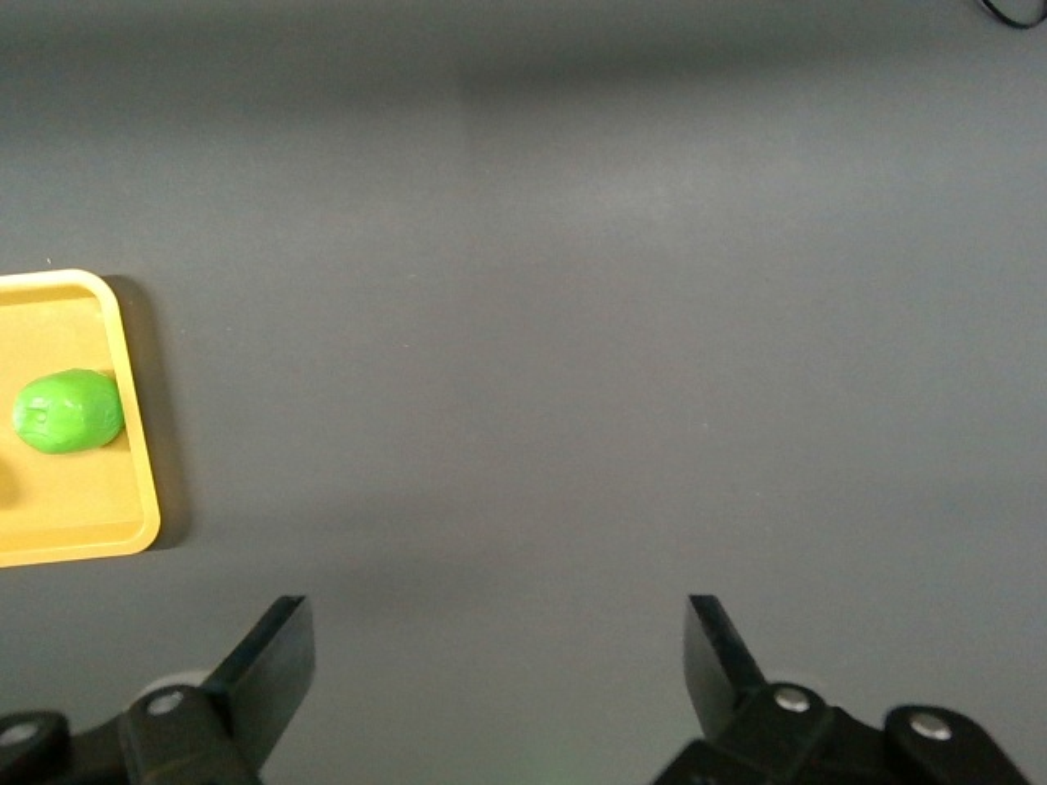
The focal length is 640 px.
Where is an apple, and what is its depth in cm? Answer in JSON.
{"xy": [66, 411], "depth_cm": 52.5}
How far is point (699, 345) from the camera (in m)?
0.591
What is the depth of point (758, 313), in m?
0.586
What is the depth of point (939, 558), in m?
0.623
